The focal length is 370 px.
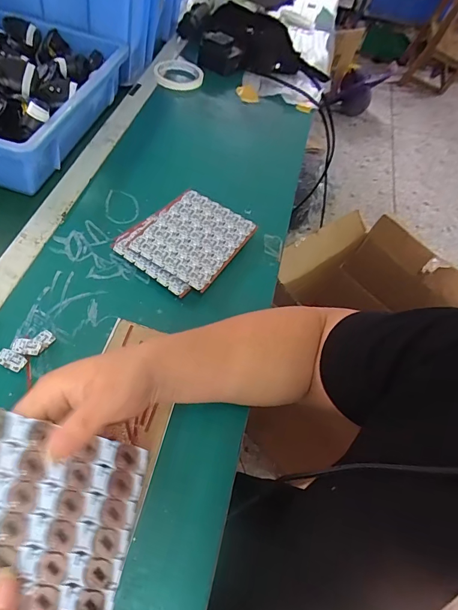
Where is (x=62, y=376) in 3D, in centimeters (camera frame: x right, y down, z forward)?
(-11.5, 5.1, 22.8)

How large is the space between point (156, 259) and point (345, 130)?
2.37m

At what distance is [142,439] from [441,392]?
9.18 inches

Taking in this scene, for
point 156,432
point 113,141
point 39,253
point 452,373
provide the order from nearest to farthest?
1. point 452,373
2. point 156,432
3. point 39,253
4. point 113,141

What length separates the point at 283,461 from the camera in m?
1.10

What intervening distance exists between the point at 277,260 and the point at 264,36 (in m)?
0.61

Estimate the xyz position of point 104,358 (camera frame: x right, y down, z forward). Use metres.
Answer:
(-0.094, 0.042, 0.253)

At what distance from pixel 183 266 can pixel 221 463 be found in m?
0.24

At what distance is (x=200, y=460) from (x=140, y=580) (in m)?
0.11

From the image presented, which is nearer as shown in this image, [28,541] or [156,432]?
[28,541]

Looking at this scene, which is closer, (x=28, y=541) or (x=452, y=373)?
(x=28, y=541)

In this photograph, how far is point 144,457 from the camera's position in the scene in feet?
0.78

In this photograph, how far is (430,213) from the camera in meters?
2.29

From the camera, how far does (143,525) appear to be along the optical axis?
28.2 centimetres

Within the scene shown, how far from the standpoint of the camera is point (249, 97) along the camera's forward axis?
807 mm

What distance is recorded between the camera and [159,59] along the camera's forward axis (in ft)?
2.66

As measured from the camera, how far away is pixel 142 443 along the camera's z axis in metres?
0.32

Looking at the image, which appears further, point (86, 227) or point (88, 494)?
point (86, 227)

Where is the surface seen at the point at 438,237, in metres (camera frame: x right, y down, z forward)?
(0.993, -0.288, 2.194)

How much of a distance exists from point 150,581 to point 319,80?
0.94 meters

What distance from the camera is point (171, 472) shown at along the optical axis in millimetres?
318

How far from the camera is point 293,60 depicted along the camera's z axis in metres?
0.91

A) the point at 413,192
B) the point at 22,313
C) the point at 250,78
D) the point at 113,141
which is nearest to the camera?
the point at 22,313
